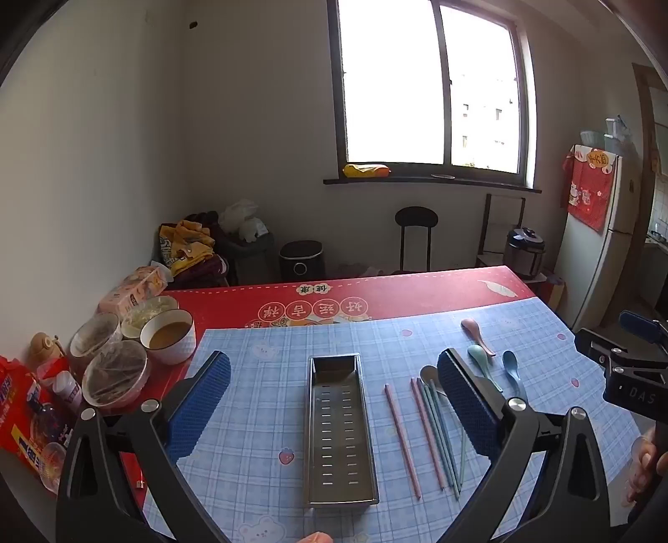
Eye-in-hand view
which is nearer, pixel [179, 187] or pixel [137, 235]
pixel [137, 235]
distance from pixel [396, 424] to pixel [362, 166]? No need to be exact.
about 50 inches
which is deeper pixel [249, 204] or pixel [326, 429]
pixel [249, 204]
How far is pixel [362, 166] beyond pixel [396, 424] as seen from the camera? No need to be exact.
about 37 inches
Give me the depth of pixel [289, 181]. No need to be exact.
about 51 inches
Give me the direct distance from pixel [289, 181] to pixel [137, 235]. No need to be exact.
about 32 inches
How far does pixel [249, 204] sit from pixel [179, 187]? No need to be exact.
about 17 inches
